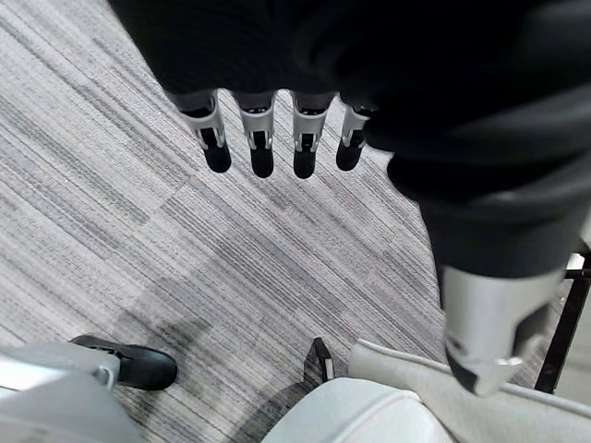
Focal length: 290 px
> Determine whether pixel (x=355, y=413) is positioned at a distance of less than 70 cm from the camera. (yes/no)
yes
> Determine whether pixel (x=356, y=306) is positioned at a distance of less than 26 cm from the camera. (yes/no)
no
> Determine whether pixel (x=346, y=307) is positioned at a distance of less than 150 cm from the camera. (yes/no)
yes
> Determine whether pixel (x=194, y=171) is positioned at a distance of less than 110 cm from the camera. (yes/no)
yes
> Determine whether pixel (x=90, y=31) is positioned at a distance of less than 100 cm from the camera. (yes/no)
yes
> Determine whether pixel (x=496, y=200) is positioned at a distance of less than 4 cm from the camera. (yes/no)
no
